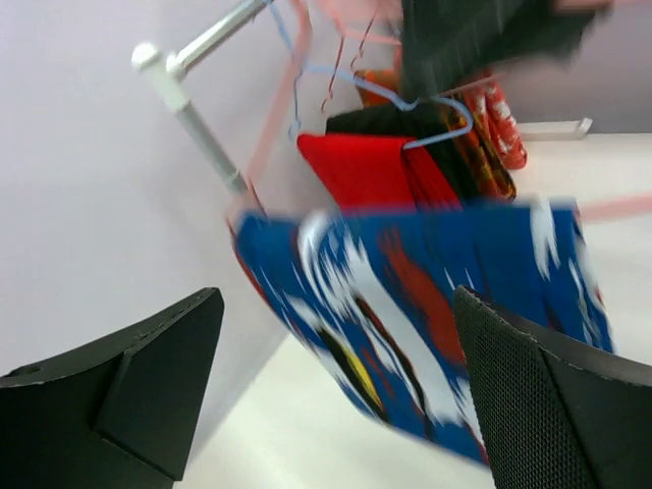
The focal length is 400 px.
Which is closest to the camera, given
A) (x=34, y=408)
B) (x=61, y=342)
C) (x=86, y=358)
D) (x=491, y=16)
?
(x=34, y=408)

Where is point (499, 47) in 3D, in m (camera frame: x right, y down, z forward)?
(0.048, -0.056, 0.112)

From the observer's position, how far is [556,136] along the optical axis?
2.413 feet

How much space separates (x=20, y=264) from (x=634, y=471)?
2.121 feet

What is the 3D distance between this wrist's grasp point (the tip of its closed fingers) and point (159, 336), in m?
0.07

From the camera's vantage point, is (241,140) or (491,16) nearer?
(491,16)

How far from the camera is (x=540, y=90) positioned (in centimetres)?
75.6

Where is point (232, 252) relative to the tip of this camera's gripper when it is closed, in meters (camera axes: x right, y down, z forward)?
(-0.176, -0.007, 0.560)

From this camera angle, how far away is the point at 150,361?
95mm

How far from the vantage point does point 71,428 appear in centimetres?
6.8

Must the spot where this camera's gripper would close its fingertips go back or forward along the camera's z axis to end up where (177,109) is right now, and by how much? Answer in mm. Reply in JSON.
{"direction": "forward", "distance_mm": 254}

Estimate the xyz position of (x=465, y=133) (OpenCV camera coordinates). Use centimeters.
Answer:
(20.6, -17.1, 61.0)

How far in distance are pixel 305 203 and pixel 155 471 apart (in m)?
0.70

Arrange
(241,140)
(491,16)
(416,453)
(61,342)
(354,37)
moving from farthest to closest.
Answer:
(354,37) → (241,140) → (61,342) → (416,453) → (491,16)

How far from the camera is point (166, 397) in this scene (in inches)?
4.09

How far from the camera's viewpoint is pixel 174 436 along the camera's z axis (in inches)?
4.26

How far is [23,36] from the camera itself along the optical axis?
18.94 inches

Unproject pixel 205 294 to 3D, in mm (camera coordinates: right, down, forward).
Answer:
(-43, 17, 136)

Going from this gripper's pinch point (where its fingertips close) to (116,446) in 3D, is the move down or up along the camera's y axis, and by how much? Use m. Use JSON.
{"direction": "down", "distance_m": 0.022}

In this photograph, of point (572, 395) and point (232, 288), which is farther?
point (232, 288)

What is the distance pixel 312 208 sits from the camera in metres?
0.80

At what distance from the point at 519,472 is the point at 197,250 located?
0.64m

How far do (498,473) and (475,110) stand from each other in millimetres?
609

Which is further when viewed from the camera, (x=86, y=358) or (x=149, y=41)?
(x=149, y=41)

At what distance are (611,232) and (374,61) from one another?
540 millimetres

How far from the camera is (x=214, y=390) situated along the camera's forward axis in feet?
2.40

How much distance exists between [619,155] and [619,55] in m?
0.16
